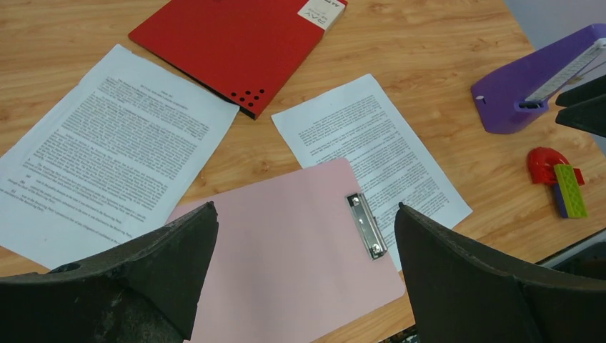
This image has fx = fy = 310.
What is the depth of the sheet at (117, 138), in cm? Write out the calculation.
Physical span ≈ 29.5 cm
Edge pixels: (34, 260), (165, 70)
Span in pixels = sqrt((165 - 34)^2 + (260 - 70)^2) = 231 px
Depth = focal length * physical span / span in pixels = 310 * 29.5 / 231 = 39.6 cm
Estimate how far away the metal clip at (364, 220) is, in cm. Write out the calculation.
Physical span ≈ 9.7 cm
Edge pixels: (353, 194), (380, 257)
Span in pixels = sqrt((380 - 353)^2 + (257 - 194)^2) = 69 px
Depth = focal length * physical span / span in pixels = 310 * 9.7 / 69 = 43.6 cm
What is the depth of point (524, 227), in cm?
52.2
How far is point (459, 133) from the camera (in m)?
0.562
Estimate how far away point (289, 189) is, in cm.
44.6
